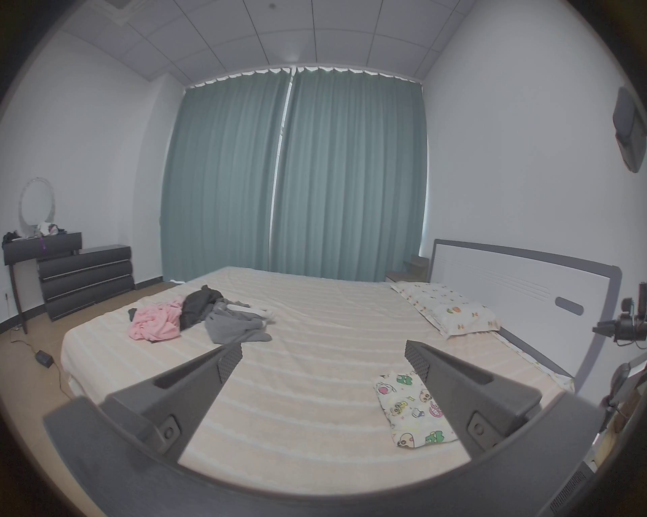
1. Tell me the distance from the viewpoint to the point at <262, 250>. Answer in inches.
Roughly 71.3 in from the viewpoint.
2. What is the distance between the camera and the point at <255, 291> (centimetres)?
That's 107.0 cm.
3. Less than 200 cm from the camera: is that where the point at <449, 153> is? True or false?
true
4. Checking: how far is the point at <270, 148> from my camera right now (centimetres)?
Depth: 166.1 cm.
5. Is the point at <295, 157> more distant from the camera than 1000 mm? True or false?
true
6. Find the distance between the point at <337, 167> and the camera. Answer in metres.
Estimated at 1.683 m.
